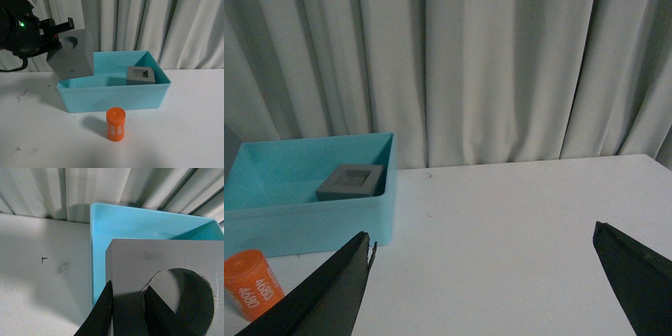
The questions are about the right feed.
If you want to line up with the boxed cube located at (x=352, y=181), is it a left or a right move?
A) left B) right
A

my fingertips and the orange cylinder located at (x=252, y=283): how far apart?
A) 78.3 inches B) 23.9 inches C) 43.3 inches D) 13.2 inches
D

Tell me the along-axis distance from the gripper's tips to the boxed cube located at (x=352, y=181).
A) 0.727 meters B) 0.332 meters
B

